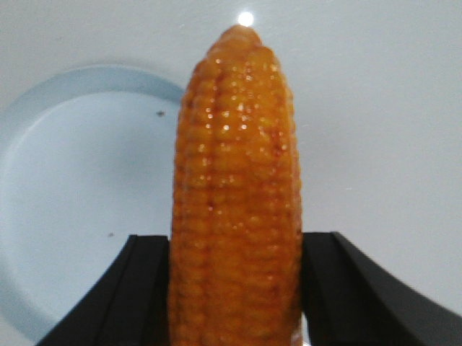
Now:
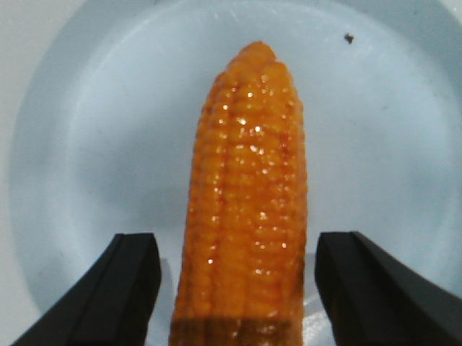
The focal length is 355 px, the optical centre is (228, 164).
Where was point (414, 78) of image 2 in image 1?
hidden
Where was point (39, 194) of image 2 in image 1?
out of view
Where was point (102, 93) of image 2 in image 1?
[13, 169]
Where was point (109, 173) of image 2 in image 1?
[21, 217]
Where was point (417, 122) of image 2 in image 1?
hidden
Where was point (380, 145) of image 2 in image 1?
hidden
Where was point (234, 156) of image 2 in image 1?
moved
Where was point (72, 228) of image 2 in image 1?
[0, 256]
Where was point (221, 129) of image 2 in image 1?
moved
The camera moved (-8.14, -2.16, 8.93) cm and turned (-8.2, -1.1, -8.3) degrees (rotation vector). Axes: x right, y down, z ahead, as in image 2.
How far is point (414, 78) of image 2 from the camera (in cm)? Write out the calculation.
Same point in image 1: hidden, so can't triangulate
Depth by eye ≈ 13.4 cm
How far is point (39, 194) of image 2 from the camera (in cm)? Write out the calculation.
Same point in image 1: out of view, so can't triangulate
Depth by eye ≈ 14.4 cm
